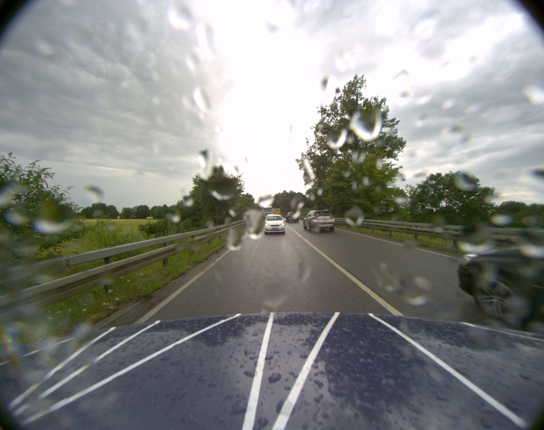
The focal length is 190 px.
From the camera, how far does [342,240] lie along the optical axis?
36.4 ft

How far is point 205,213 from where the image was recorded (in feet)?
106

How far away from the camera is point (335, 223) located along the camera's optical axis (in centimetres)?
1271

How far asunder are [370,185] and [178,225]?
1029 inches

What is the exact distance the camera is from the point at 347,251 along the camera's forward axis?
318 inches

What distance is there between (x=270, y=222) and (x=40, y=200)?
12033 millimetres

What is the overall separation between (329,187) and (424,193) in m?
19.1

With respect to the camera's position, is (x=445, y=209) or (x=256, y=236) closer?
(x=256, y=236)

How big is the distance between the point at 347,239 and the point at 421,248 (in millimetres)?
3689

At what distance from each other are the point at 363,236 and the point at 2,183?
45.1 feet

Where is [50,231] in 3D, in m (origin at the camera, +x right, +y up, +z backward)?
(-4.56, -0.30, -3.91)

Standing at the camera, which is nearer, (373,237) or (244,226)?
(373,237)

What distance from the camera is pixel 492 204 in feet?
95.9

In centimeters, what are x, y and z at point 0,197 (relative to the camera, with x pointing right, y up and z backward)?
(-564, 42, -396)

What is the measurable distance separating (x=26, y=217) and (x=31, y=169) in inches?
40.6

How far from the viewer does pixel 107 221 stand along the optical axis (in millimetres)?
6383

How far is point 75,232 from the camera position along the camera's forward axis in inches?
167

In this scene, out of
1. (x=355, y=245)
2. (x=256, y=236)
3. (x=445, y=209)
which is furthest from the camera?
(x=445, y=209)

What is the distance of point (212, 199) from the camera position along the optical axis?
80.5ft

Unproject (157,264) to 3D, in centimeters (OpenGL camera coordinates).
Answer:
(-294, -119, -485)

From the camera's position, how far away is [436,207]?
3054cm

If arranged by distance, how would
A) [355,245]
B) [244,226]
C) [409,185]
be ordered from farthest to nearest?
[409,185] > [244,226] > [355,245]

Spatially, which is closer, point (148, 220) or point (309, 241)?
point (309, 241)
